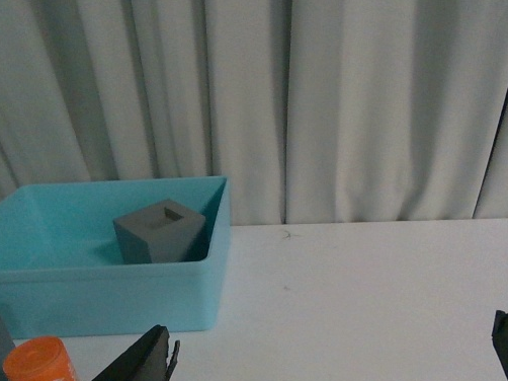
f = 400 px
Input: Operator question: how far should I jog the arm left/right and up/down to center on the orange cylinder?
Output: left by 21.0cm / down by 18.8cm
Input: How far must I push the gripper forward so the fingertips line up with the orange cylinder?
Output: about 15.4cm
